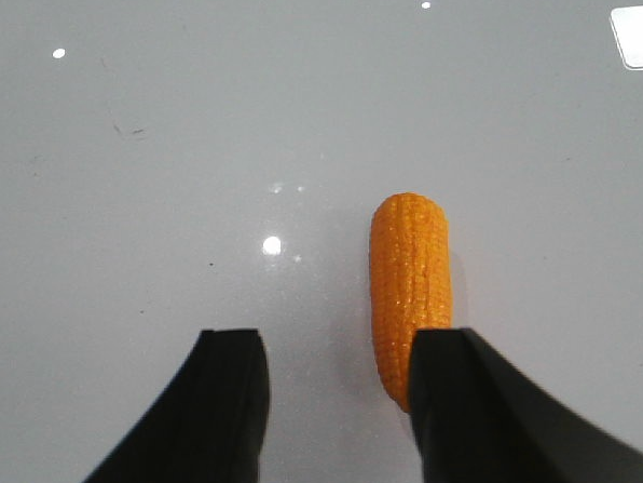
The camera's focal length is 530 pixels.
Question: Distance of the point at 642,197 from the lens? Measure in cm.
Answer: 36.2

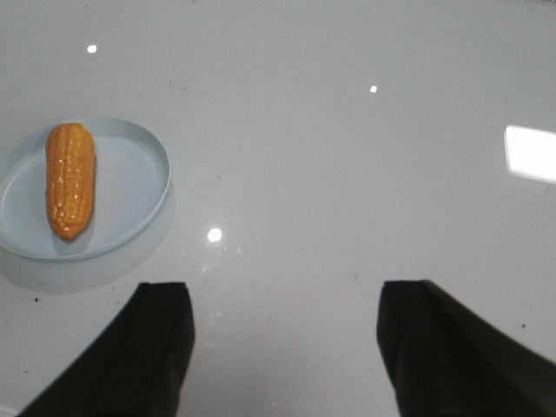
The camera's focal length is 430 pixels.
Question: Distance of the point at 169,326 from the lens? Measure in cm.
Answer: 9.4

